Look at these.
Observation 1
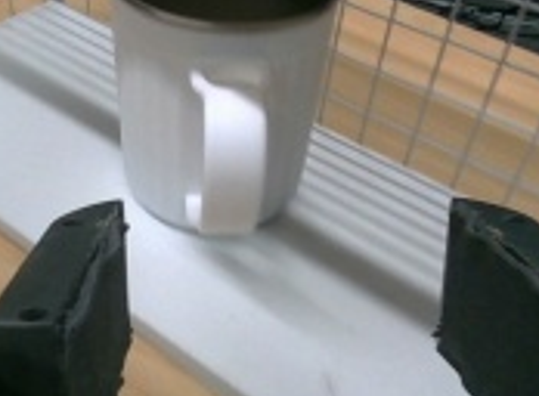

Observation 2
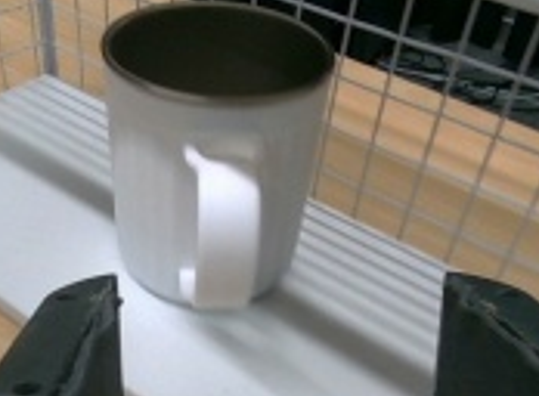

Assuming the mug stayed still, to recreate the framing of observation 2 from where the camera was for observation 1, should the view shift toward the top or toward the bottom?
toward the top
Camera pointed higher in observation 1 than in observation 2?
no
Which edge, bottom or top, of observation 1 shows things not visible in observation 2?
bottom
